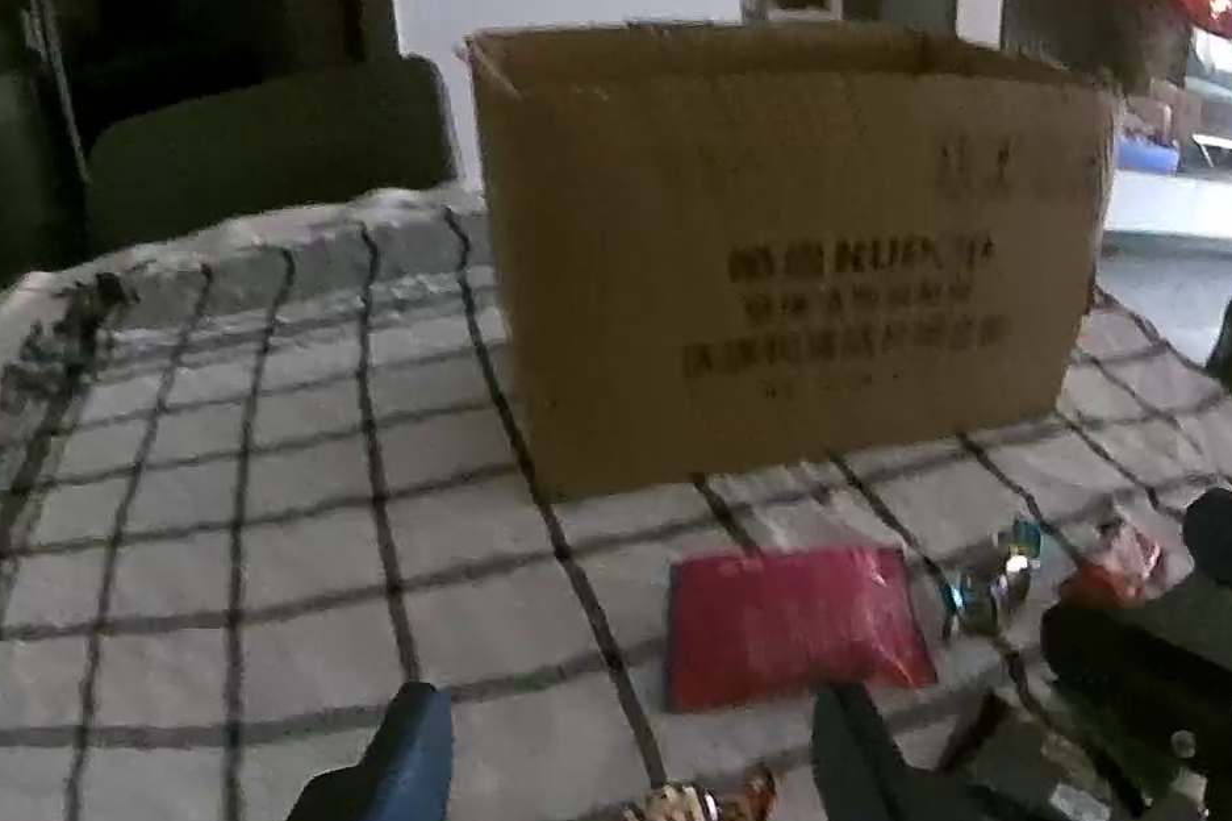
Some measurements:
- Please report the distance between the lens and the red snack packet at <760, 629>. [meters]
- About 0.226 m from the camera.
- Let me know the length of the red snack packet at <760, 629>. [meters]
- close to 0.075 m
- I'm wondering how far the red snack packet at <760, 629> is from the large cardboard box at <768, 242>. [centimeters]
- Straight line: 12.0 cm.
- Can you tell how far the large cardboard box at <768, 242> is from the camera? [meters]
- That's 0.246 m.
